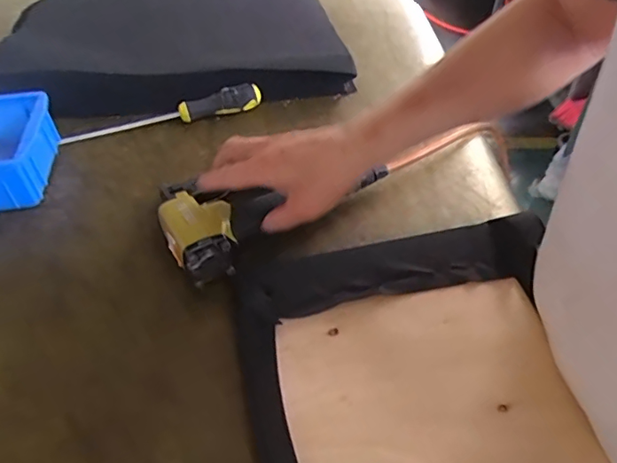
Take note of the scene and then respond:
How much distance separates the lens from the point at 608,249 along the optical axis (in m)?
0.307

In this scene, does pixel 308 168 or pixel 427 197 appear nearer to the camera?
pixel 308 168

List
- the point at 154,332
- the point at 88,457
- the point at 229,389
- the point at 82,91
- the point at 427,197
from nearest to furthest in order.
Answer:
1. the point at 88,457
2. the point at 229,389
3. the point at 154,332
4. the point at 427,197
5. the point at 82,91

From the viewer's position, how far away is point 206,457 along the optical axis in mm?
378

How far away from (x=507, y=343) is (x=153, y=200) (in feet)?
1.299

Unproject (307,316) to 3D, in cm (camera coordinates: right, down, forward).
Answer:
(0.0, 7.4, 44.8)

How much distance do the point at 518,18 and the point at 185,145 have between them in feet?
1.305

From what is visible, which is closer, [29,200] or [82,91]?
[29,200]

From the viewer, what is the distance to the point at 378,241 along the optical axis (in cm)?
52.2

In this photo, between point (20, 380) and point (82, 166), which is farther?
point (82, 166)

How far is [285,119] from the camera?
70.0cm

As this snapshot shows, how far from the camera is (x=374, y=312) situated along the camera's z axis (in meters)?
0.457

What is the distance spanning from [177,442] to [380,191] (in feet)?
1.110

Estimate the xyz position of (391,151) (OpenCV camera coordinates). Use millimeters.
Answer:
(73, -70, 443)

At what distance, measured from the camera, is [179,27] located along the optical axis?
766 mm

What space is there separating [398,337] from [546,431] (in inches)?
5.22

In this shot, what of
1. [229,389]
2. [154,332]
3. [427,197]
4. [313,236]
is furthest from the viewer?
[427,197]

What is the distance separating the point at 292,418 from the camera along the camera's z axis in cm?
38.7

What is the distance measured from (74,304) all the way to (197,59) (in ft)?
1.215

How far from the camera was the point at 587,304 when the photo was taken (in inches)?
13.53

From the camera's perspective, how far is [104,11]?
2.623 ft

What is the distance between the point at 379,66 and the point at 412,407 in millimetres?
561

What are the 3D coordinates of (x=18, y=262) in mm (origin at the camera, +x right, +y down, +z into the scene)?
(-280, 30, 510)
